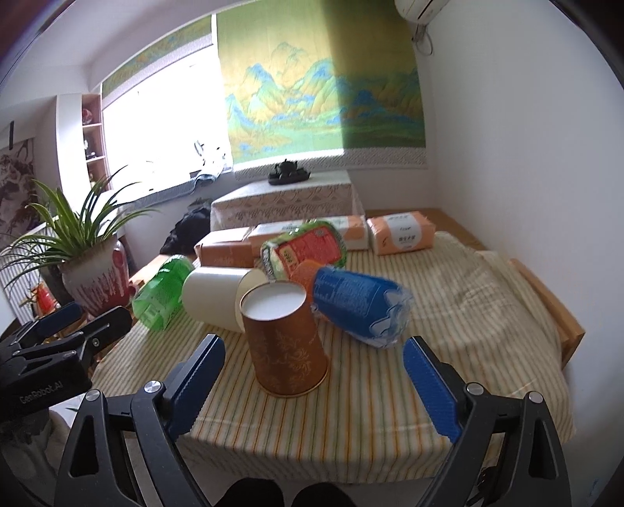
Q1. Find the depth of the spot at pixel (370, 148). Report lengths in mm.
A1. 1542 millimeters

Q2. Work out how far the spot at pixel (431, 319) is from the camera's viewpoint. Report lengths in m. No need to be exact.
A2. 0.26 meters

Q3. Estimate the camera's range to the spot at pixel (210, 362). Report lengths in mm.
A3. 92 millimeters

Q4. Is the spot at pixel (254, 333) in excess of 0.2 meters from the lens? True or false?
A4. false

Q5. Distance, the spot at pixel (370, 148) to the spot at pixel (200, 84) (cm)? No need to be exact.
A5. 161 centimeters

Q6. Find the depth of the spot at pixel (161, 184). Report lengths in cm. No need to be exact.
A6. 230 centimeters

